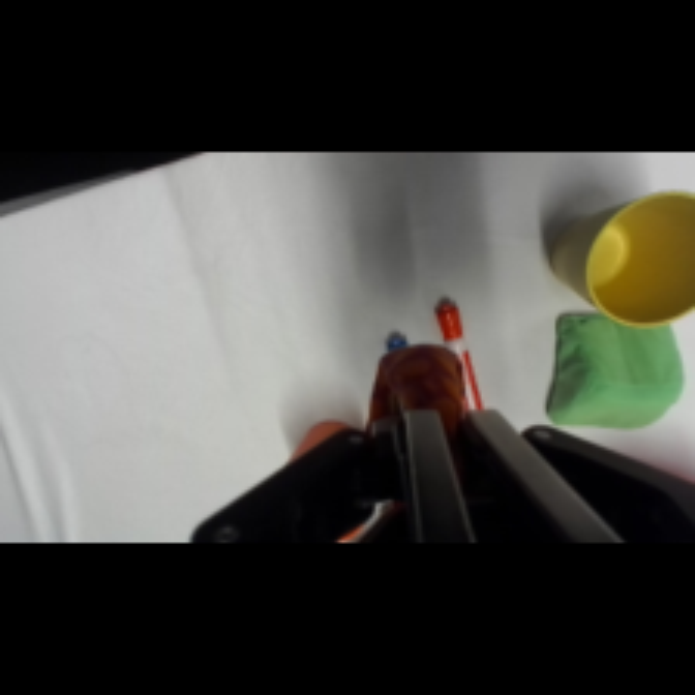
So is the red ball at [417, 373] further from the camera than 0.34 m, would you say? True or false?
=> false
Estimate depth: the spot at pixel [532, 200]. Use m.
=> 0.289
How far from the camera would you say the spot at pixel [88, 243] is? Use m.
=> 0.331
